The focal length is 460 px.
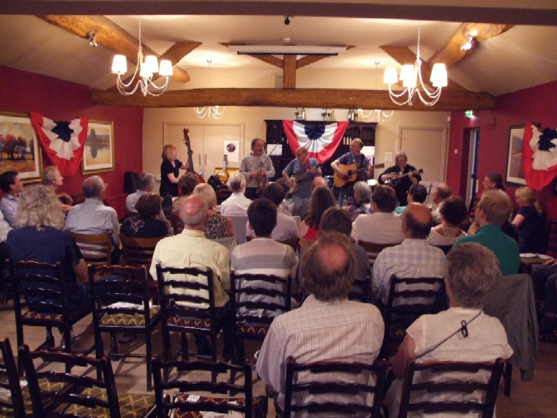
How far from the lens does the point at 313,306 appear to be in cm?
177

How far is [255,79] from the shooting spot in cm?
970

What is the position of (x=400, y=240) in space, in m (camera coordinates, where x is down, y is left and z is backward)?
(0.25, -0.95, -3.56)

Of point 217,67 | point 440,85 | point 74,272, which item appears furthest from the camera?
point 217,67

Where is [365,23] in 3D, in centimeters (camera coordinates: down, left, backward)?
(-224, -104, -551)

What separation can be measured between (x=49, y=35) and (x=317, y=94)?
3638 mm

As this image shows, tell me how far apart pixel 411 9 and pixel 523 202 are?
281cm

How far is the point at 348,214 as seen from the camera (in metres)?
2.92

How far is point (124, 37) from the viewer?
5898 mm

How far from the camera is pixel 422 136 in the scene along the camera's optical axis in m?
9.79

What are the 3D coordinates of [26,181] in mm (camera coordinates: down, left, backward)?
(-342, 3126, -5680)

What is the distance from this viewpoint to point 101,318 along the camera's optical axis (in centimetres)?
296

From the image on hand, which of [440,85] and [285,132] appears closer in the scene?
[440,85]

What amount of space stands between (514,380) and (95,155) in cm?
690

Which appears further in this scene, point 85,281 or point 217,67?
point 217,67

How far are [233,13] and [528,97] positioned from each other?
476cm

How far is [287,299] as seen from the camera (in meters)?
2.62

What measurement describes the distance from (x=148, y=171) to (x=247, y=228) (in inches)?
265

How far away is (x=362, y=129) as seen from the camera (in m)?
9.58

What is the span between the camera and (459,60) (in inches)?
254

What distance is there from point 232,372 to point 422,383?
5.11ft

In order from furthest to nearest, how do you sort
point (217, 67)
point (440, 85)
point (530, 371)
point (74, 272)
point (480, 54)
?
1. point (217, 67)
2. point (480, 54)
3. point (440, 85)
4. point (74, 272)
5. point (530, 371)

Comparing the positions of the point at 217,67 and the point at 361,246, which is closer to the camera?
the point at 361,246
